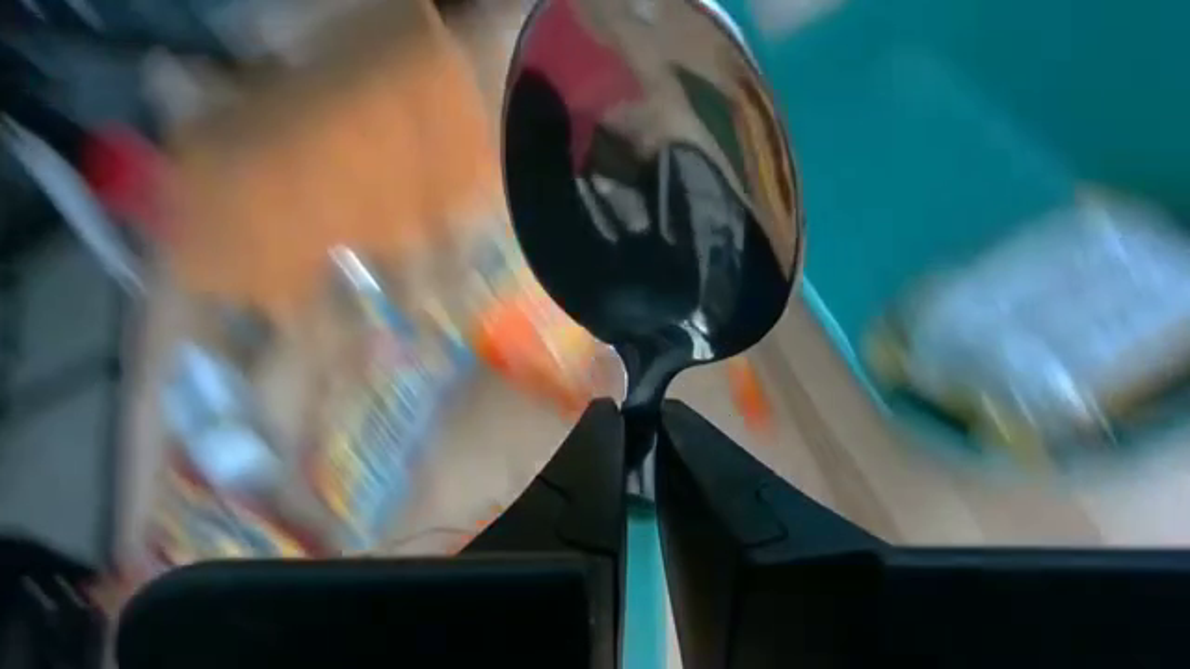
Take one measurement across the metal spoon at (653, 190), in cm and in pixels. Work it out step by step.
Actual size: about 5.1 cm
Endpoints: (511, 222), (793, 160)
Size in pixels = sqrt((793 - 511)^2 + (222 - 160)^2) = 289 px
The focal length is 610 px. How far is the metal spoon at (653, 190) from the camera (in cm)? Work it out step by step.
Depth = focal length * actual size / size in pixels = 610 * 5.1 / 289 = 10.8 cm
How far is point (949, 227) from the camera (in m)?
0.339
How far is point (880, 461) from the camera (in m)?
0.309
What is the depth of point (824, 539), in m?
0.061
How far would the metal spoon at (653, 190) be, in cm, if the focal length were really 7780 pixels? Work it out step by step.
Depth = focal length * actual size / size in pixels = 7780 * 5.1 / 289 = 137.3 cm
